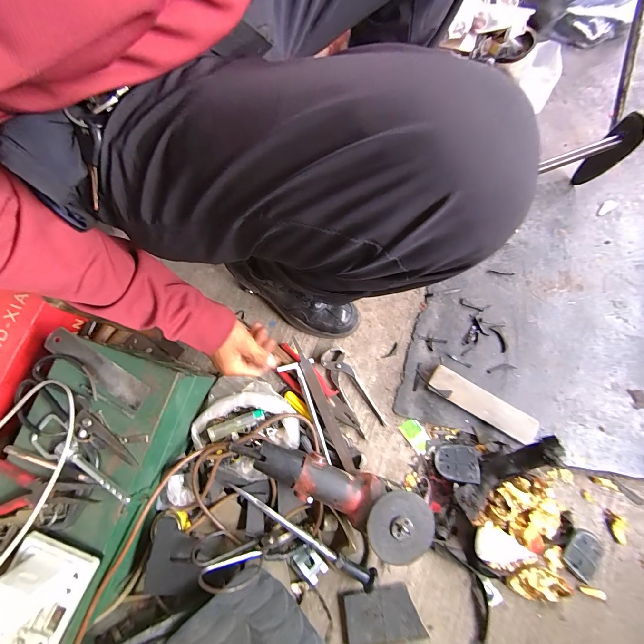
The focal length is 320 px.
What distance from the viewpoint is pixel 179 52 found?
22.3 cm

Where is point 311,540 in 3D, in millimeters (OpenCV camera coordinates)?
(-16, 322, 469)

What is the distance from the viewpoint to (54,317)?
509mm

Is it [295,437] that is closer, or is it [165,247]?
[165,247]

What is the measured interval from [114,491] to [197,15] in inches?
17.88

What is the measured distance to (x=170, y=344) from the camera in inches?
22.20

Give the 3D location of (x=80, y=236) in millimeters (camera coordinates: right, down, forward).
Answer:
(-231, -82, 303)

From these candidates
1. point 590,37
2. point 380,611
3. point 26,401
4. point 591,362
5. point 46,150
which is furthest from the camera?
point 590,37

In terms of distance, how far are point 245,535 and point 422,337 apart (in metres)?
0.423

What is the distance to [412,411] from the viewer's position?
539 millimetres

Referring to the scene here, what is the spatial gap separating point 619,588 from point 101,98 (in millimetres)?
845

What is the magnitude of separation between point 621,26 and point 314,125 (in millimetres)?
930

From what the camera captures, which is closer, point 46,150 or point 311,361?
point 46,150

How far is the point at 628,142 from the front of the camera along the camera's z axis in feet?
1.626

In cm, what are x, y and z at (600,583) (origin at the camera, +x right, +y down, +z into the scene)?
(40.7, 38.2, 46.4)

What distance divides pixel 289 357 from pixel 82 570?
0.357m

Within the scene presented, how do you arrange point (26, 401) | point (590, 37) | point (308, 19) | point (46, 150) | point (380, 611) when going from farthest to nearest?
1. point (590, 37)
2. point (380, 611)
3. point (26, 401)
4. point (308, 19)
5. point (46, 150)

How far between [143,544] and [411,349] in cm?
50.3

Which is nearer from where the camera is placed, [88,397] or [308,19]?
[308,19]

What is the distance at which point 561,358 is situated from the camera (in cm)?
54.8

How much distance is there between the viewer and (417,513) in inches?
17.16

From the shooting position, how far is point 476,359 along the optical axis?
554 millimetres

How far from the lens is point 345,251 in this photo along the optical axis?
197 millimetres
